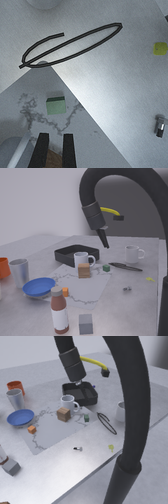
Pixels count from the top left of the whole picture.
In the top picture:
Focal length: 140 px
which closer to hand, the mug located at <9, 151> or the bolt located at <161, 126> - the mug
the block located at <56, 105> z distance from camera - 22.1 centimetres
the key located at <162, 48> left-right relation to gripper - right
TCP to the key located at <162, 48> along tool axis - 15.5 centimetres
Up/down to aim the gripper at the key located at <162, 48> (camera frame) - up
